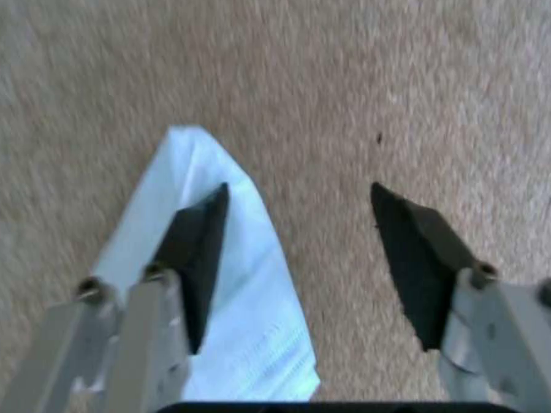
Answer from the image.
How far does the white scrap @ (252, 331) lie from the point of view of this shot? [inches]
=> It's 5.9 inches away.
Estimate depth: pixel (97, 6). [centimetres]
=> 13.4 centimetres, roughly.
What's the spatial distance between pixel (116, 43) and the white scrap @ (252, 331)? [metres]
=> ~0.121 metres
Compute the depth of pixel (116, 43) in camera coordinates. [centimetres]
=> Around 13.5 centimetres.
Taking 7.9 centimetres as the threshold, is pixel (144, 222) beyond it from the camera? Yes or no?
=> yes
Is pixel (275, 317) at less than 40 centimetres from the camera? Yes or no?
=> yes
